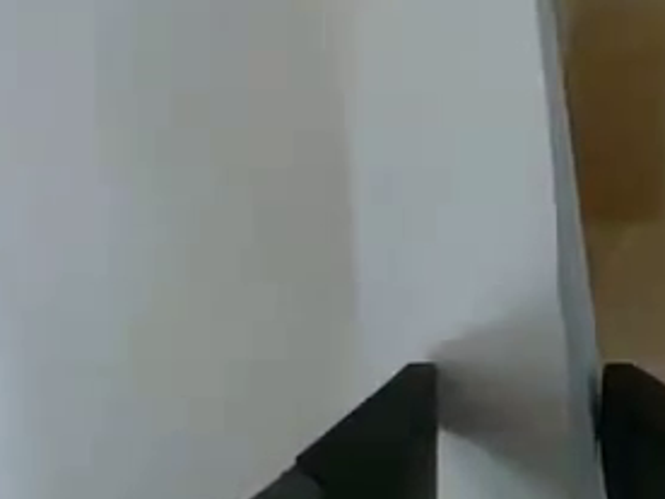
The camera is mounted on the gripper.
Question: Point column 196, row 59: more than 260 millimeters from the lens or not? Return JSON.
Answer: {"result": false}

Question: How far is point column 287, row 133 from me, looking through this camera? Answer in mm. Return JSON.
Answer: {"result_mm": 125}

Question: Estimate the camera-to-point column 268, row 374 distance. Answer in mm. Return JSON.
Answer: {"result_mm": 136}

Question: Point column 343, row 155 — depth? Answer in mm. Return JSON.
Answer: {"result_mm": 123}

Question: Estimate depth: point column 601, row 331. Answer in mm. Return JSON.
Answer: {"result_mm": 124}

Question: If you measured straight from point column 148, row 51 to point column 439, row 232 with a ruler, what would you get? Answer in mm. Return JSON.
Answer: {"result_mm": 54}

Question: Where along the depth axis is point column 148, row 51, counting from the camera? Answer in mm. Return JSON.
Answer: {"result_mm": 129}

